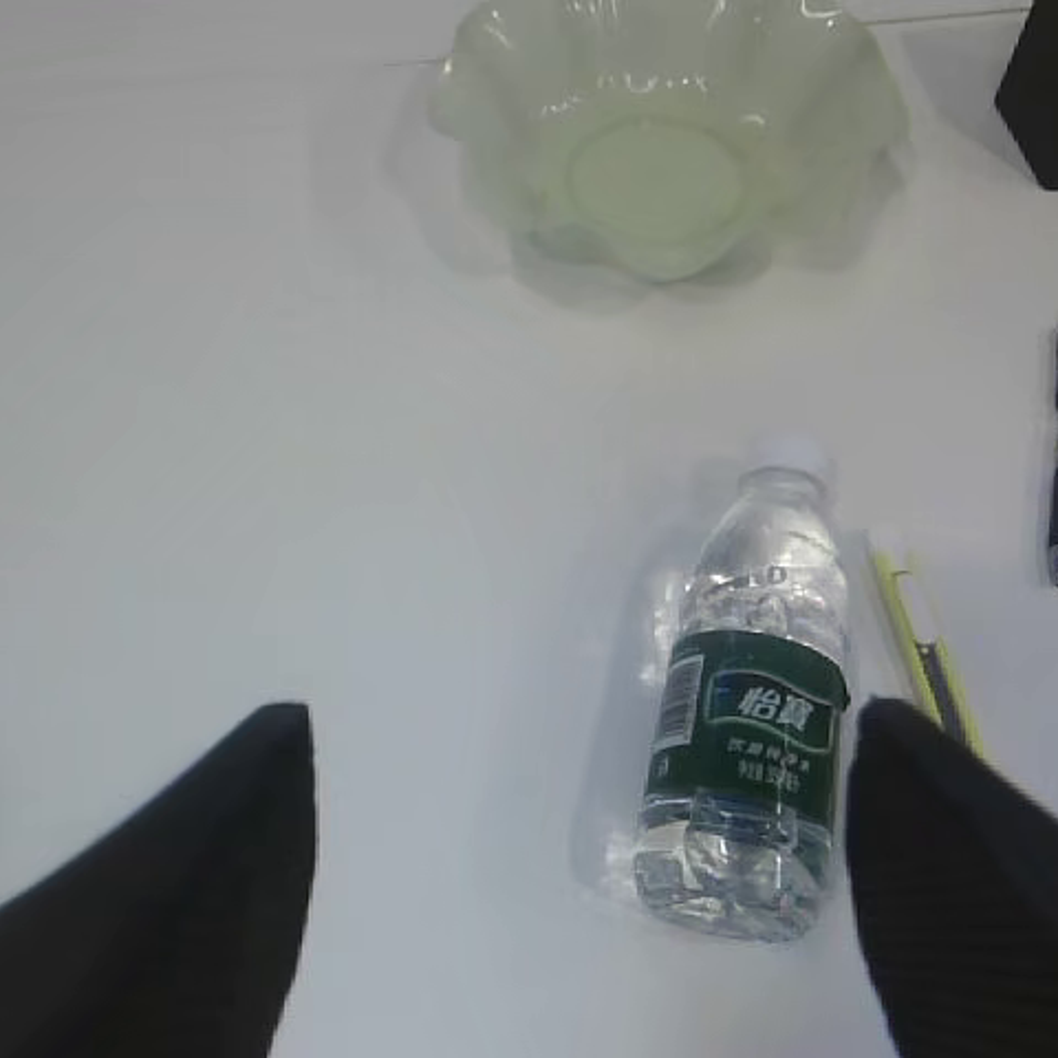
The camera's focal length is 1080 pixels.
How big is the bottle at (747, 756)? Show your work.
Real size ≈ 17.7 cm
Edge pixels: (722, 933), (792, 440)
Size in the image = √((792 - 722)² + (933 - 440)²) = 498 px
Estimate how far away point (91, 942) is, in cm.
7.4
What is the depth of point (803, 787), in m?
0.332
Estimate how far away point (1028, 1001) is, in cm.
7.8
